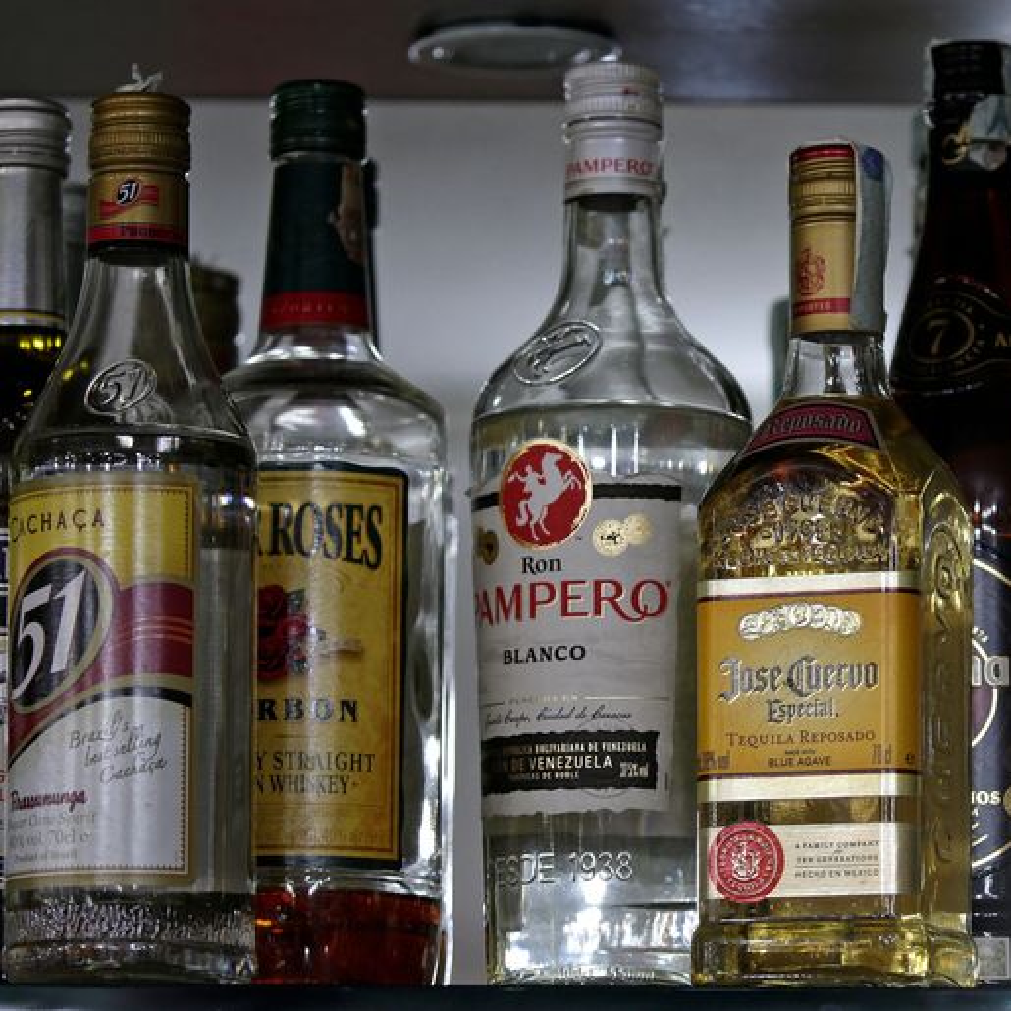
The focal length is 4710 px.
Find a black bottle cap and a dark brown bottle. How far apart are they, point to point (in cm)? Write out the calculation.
Black bottle cap: at (319, 118), depth: about 153.2 cm
Dark brown bottle: at (1010, 505), depth: about 153.1 cm
Gap in the image plane: about 25.8 cm
Depth gap = 153.2 - 153.1 = 0.1 cm
Distance = sqrt(gap in the image plane^2 + depth gap^2) = sqrt(25.8^2 + 0.1^2) = 25.8 cm
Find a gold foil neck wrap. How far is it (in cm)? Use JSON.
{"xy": [140, 134], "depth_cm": 145.4}
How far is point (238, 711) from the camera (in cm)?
144.0
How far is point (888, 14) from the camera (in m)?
1.673
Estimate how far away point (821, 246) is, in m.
1.447
